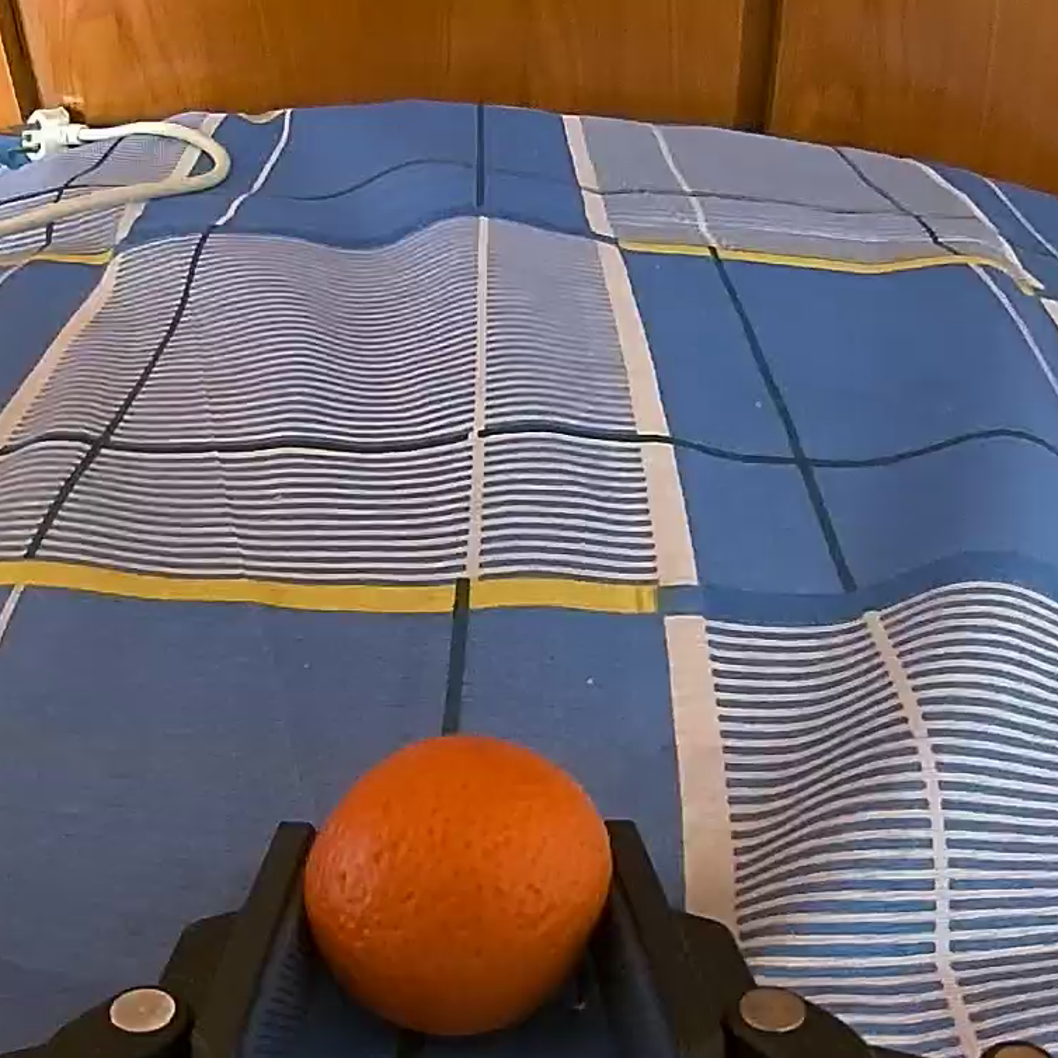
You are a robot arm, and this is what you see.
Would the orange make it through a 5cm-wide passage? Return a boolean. true
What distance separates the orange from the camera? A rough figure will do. 9cm
